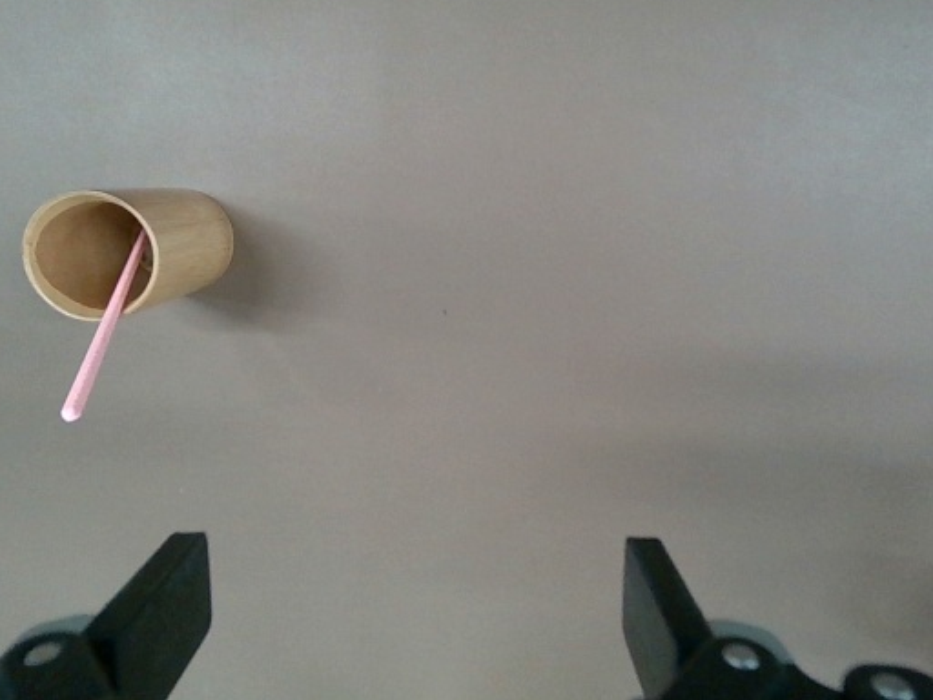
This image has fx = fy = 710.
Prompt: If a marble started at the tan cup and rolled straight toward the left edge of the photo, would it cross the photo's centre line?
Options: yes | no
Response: no

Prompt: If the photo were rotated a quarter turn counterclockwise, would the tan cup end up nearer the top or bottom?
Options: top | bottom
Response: bottom

